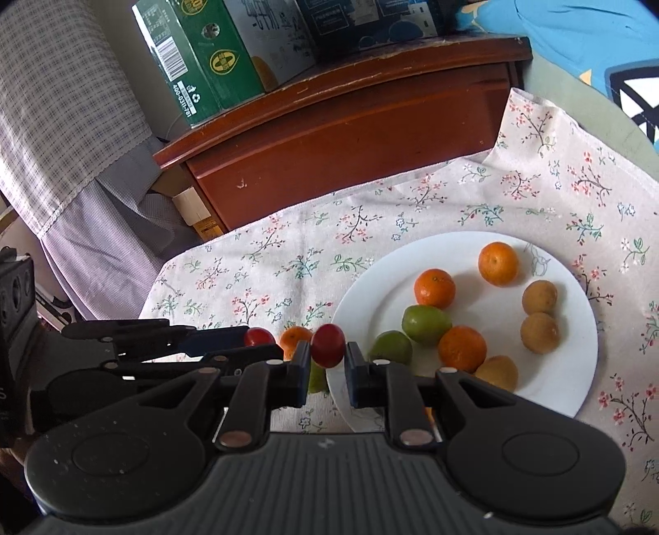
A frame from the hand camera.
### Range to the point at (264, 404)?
Looks like 2.8 inches.

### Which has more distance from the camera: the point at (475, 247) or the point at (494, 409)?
My answer is the point at (475, 247).

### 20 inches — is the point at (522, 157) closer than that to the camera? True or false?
true

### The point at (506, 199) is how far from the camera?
It's 11.4 inches away.

